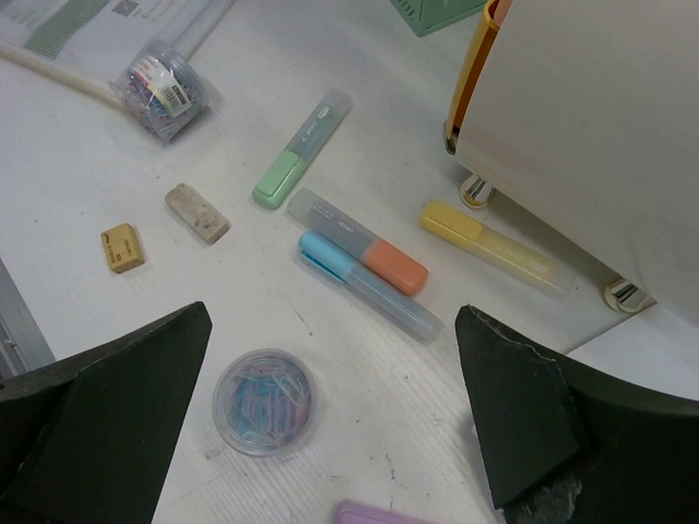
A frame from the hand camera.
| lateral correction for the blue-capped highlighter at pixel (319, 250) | Left. |
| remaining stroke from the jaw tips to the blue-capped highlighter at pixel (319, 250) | 122 mm. |
